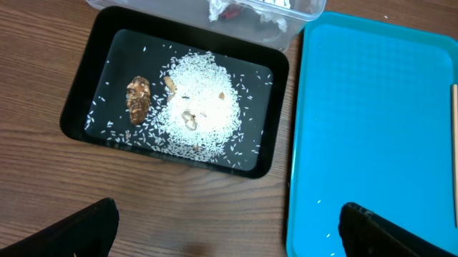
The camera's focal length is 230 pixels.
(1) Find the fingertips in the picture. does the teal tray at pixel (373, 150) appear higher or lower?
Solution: Higher.
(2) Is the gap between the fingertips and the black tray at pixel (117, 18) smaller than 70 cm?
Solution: Yes.
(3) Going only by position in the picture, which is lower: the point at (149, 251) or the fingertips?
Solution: The point at (149, 251).
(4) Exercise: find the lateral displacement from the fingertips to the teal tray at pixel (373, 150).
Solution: Right by 22.9 cm.
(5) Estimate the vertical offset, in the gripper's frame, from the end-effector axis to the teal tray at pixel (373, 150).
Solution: Down by 12.2 cm.
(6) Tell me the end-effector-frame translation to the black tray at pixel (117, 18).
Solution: Left by 15.8 cm; up by 6.9 cm; forward by 28.7 cm.
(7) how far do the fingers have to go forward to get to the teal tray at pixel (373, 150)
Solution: Around 24.6 cm.
